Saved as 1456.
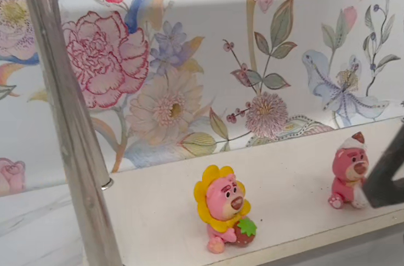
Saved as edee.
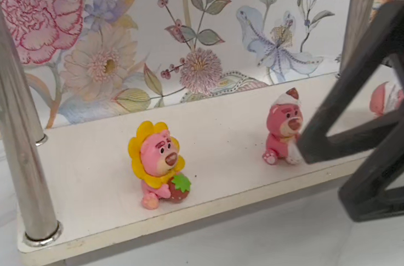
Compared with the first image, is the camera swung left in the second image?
no
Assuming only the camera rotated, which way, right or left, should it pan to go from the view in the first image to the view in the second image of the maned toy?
right
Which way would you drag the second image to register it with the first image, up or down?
down
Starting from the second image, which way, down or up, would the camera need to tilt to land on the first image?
up
